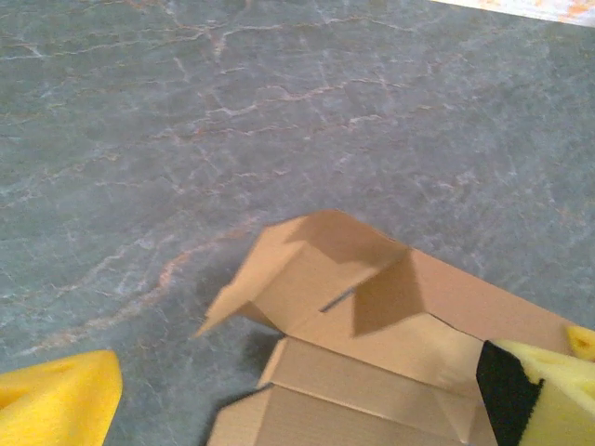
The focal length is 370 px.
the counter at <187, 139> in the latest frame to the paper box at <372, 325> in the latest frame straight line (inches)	8
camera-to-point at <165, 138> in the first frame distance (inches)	11
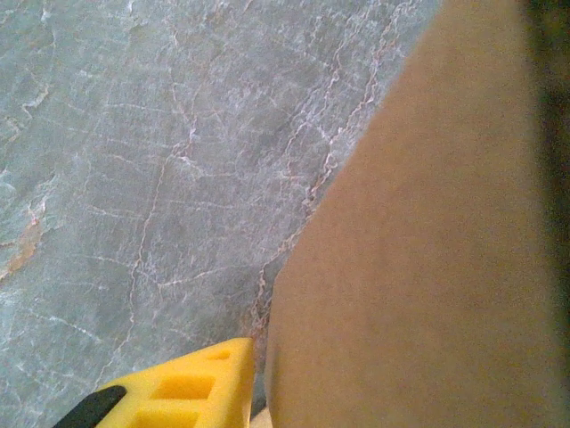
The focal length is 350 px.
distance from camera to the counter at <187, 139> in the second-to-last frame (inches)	12
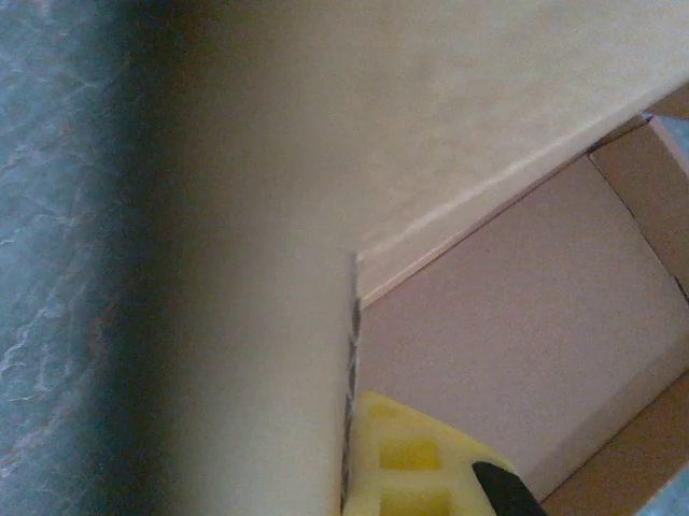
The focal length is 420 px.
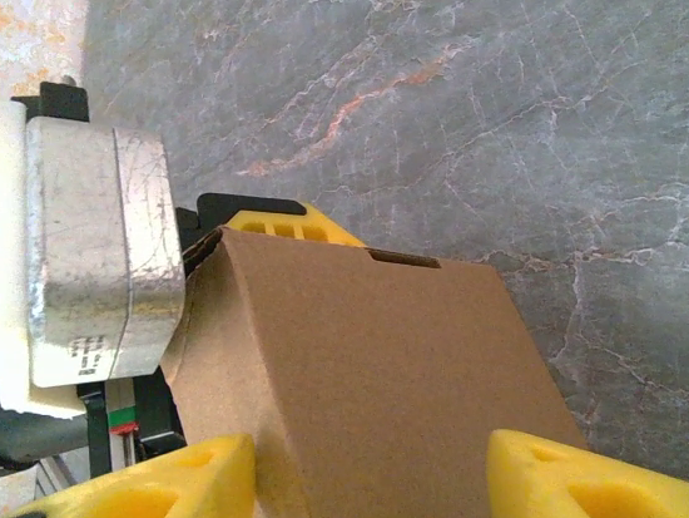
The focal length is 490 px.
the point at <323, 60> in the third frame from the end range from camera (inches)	7
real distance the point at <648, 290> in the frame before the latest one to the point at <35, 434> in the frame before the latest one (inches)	14
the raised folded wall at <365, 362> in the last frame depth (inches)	4
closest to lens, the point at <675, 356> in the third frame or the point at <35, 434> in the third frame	point at <35, 434> in the third frame
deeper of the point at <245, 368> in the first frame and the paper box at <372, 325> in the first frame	point at <245, 368> in the first frame
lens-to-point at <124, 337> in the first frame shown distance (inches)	10
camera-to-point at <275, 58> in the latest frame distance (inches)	13
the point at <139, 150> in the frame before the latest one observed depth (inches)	9
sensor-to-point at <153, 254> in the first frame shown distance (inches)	11
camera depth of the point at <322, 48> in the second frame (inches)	7
